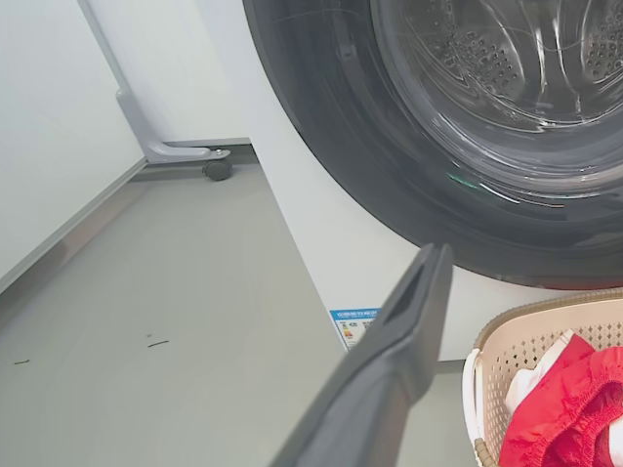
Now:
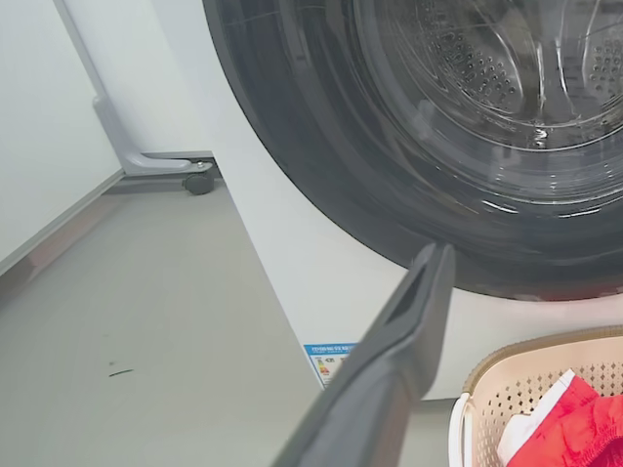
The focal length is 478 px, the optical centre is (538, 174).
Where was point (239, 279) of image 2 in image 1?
[263, 258]
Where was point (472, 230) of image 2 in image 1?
[479, 204]
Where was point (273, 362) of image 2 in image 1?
[299, 332]
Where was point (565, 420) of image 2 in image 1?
[565, 372]
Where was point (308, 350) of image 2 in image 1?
[333, 315]
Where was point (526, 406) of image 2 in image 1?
[530, 363]
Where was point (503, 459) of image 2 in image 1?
[510, 408]
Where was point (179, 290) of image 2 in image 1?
[207, 269]
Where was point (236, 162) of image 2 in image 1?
[269, 148]
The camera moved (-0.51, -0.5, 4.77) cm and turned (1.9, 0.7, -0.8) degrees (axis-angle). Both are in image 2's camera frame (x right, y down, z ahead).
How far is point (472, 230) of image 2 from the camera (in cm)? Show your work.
Match in image 1: (479, 204)
Lens distortion: small
Corrected for the turn = (479, 204) rotated by (-1.9, -0.7, 0.8) degrees = (472, 219)
Disparity in y = 219 - 230 = -11 px
Pixels from centre = 219 - 174 = 45 px
Depth = (focal length · move down - pixels from centre · move ahead) / disparity = (478 · (-0.5) - 45 · 4.77) / (-11) = (-239 - 214.65) / (-11) = -453.65 / (-11) = 41.2 cm
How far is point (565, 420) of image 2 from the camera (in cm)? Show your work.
Match in image 1: (565, 372)
Lens distortion: small
Corrected for the turn = (565, 372) rotated by (-1.9, -0.7, 0.8) degrees = (557, 391)
Disparity in y = 391 - 420 = -29 px
Pixels from centre = 391 - 174 = 217 px
Depth = (focal length · move down - pixels from centre · move ahead) / disparity = (478 · (-0.5) - 217 · 4.77) / (-29) = (-239 - 1035.09) / (-29) = -1274.09 / (-29) = 43.9 cm
